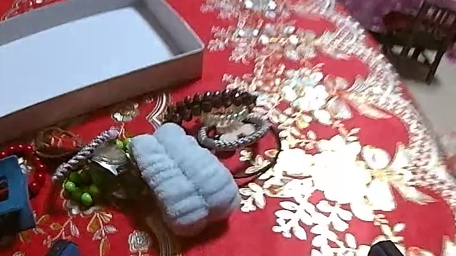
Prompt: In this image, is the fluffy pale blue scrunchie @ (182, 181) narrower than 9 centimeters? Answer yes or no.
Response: yes

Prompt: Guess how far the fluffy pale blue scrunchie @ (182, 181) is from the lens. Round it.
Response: 22 centimeters, roughly.

